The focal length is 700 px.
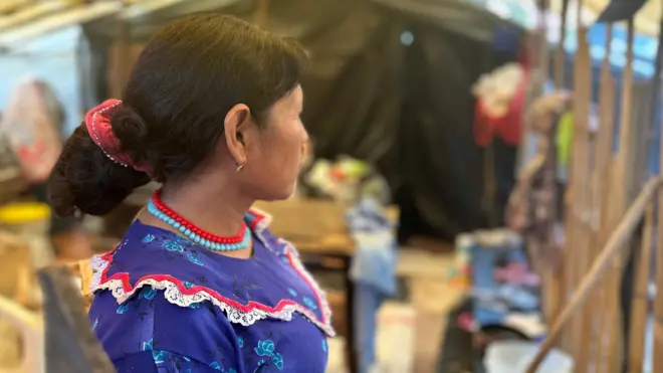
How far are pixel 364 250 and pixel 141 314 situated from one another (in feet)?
6.40

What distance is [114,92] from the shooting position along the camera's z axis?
11.9 feet

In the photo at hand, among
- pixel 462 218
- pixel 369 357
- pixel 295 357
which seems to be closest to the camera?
pixel 295 357

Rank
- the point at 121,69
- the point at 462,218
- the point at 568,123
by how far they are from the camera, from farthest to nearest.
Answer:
1. the point at 462,218
2. the point at 121,69
3. the point at 568,123

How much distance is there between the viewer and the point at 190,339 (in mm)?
689

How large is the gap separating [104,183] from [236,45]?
23 centimetres

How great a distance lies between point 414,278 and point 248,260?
336 cm

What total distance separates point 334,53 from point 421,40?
521 mm

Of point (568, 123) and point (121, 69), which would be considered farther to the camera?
point (121, 69)

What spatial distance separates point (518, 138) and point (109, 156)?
344cm

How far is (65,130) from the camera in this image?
146 inches

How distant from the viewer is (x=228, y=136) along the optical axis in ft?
2.49

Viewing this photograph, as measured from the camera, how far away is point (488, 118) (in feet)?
13.3

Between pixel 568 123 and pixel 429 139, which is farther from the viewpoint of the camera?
pixel 429 139

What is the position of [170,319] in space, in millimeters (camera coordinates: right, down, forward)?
(-159, 131, 694)

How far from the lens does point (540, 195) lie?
2.23 m

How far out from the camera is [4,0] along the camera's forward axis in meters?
3.21

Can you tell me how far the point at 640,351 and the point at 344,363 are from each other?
5.22 ft

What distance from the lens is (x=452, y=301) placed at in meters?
3.67

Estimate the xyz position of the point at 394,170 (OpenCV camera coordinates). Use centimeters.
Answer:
(38, -10, 427)

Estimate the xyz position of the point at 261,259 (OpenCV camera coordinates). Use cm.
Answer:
(-9, 9, 87)

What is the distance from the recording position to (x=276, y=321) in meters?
0.78

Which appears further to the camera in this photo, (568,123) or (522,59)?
(522,59)
